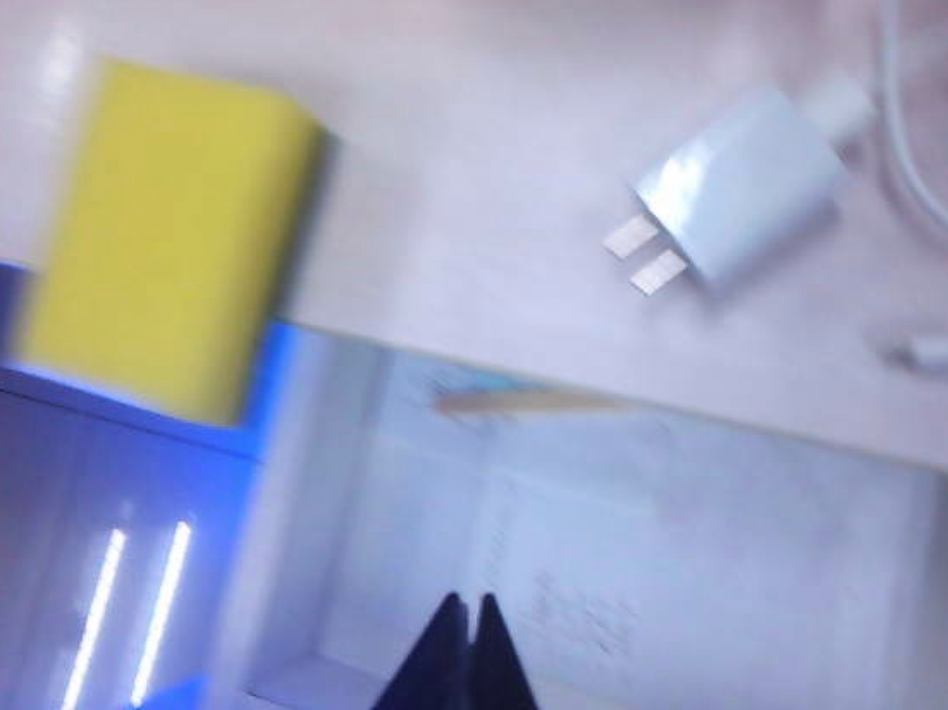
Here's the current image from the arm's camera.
Q: Estimate the actual length of the sponge.
A: 9.3 cm
Q: Quick one: depth of the sponge?
A: 22.1 cm
